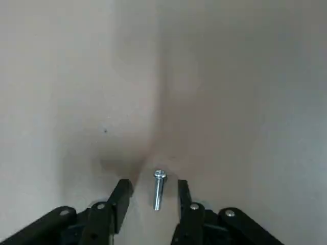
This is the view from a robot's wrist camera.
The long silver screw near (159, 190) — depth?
Depth: 15.6 cm.

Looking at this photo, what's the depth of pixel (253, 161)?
Its depth is about 15.6 cm.

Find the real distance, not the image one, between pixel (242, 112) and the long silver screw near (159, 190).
approx 8.8 cm

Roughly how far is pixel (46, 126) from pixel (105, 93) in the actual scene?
~5.2 cm

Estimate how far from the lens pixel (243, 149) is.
15.4 cm, roughly.

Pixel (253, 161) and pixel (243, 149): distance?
Around 1.3 cm.

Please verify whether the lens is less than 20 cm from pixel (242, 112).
yes

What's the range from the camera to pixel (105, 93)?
It's about 14.6 cm away.

